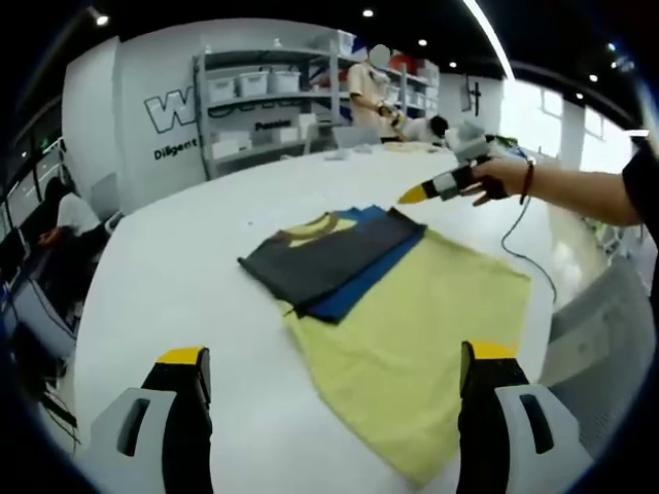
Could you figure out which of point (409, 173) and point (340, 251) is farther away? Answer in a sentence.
From the camera's viewpoint, the farther of point (409, 173) and point (340, 251) is point (409, 173).
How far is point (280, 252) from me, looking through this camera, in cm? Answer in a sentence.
The estimated depth of point (280, 252) from the camera is 37 centimetres.
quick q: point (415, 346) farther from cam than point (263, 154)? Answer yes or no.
No.
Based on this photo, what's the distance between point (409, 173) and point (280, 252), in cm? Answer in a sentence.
The distance separating point (409, 173) and point (280, 252) is roughly 66 centimetres.
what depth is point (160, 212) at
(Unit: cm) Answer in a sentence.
Relative to the camera, point (160, 212) sits at a depth of 60 centimetres.
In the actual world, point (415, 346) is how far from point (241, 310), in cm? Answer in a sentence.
A string stretched from point (415, 346) to point (241, 310) would measure 22 centimetres.
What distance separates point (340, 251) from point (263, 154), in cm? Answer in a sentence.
The straight-line distance between point (340, 251) and point (263, 154) is 253 centimetres.
